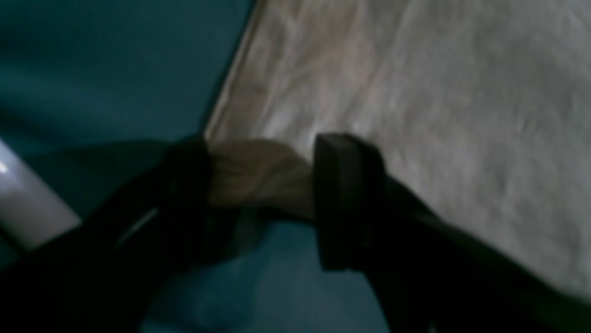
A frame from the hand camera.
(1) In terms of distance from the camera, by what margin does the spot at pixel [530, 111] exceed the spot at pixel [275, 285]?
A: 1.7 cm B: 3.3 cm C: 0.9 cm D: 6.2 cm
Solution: B
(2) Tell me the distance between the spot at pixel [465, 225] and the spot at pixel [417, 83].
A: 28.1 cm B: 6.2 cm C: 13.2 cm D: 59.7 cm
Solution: B
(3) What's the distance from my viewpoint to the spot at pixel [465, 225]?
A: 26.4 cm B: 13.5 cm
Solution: B
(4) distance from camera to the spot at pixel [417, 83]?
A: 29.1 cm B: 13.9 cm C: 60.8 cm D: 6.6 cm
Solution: B
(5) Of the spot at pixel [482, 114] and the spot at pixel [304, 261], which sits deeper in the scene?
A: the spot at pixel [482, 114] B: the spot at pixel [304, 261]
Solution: A
